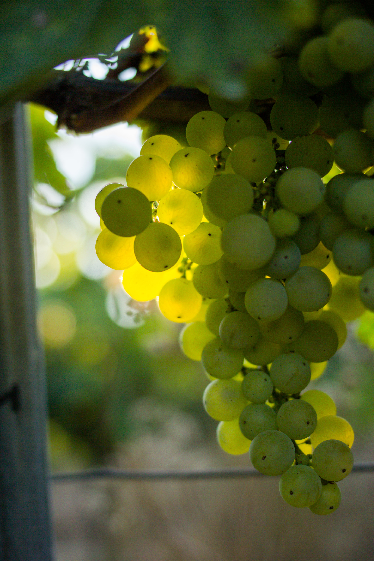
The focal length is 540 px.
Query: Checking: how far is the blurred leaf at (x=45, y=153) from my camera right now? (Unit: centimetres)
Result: It's about 23.9 centimetres away.
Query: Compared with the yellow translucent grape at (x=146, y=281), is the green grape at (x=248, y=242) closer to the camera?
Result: Yes.
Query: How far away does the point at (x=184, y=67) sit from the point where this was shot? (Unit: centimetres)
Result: 9.5 centimetres or so.
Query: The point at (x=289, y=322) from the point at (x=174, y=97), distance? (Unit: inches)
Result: Close to 3.3 inches.
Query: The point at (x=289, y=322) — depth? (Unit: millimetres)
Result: 145 millimetres or so.
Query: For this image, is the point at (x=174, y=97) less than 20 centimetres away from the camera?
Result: Yes.
